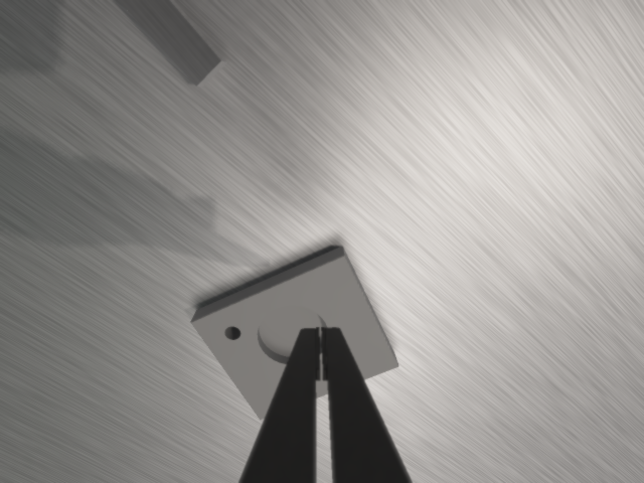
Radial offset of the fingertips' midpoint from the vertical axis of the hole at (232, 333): 6.2 cm
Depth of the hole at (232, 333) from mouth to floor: 1.1 cm
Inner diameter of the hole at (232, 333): 1.0 cm
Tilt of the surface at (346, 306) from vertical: 90°
